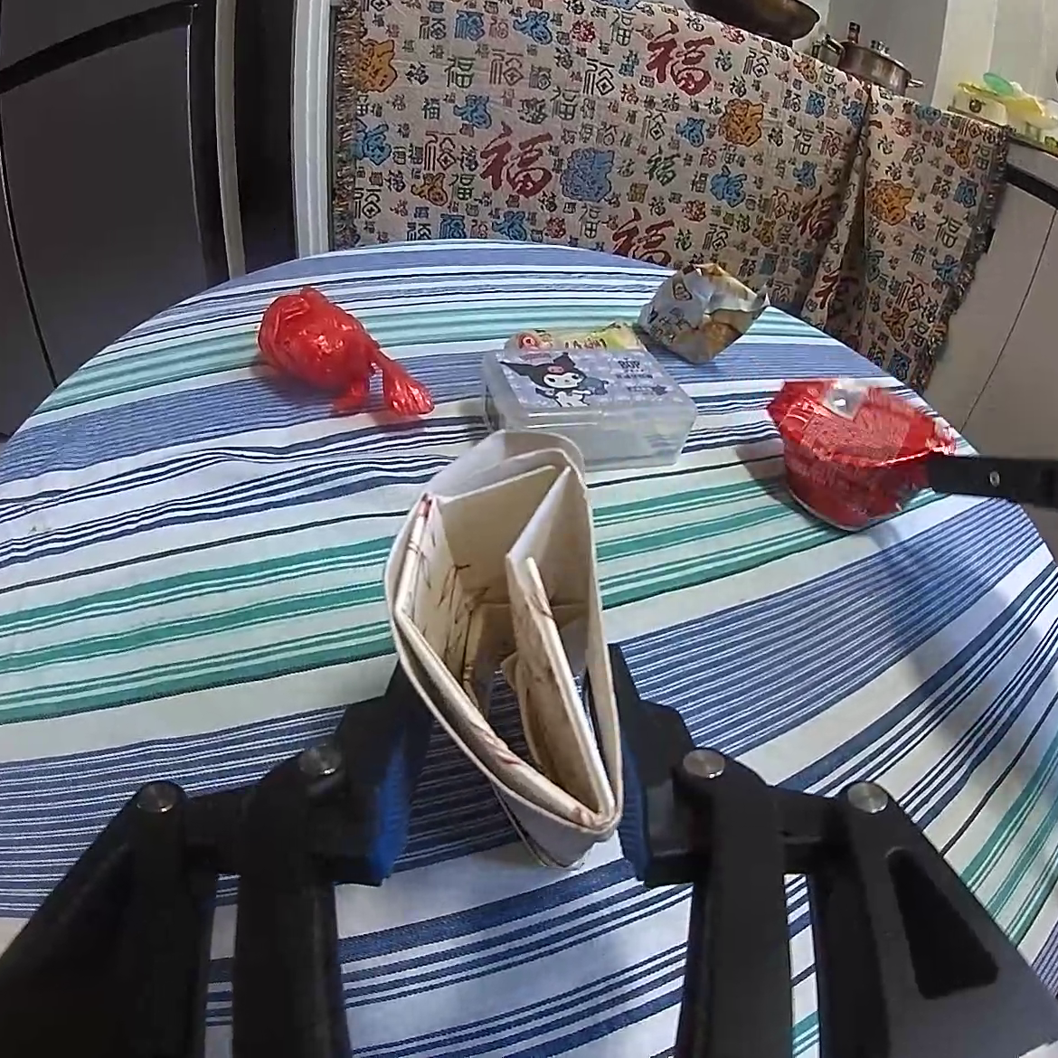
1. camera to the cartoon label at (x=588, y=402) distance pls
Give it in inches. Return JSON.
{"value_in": 8.5}
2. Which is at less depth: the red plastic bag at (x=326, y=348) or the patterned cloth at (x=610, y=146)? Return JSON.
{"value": "red plastic bag"}
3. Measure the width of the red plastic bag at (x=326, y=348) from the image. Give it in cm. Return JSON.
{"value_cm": 3.5}
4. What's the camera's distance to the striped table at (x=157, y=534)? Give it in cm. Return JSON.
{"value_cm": 17.9}
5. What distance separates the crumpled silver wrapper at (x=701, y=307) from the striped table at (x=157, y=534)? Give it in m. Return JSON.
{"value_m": 0.309}
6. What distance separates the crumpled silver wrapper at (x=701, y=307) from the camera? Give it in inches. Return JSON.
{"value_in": 12.1}
